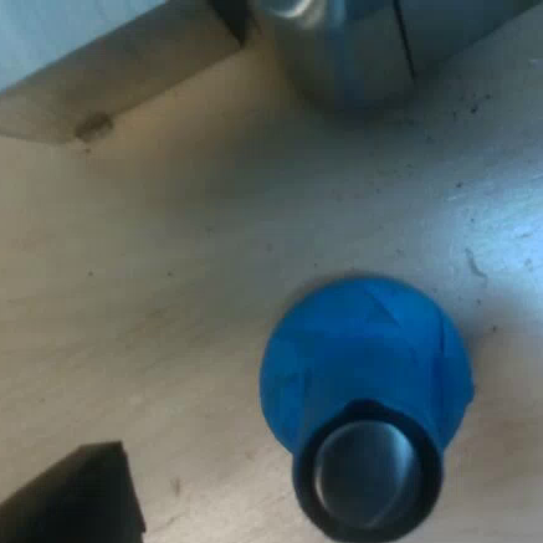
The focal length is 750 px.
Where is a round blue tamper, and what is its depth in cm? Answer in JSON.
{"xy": [368, 390], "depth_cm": 12.5}
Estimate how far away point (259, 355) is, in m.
0.19
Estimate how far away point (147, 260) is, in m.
0.18
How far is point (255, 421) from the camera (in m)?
0.19
